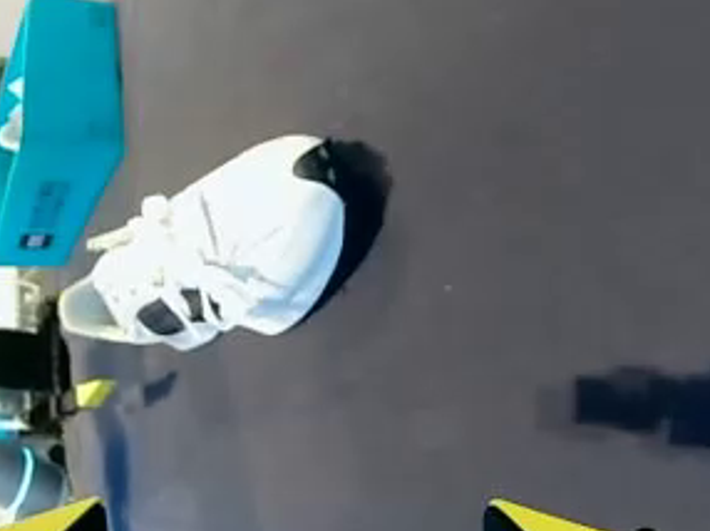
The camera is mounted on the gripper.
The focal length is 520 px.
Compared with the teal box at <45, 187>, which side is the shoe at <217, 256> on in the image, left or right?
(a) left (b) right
b
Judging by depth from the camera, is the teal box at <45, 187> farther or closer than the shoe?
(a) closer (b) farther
b
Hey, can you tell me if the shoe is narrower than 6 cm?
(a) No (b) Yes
a
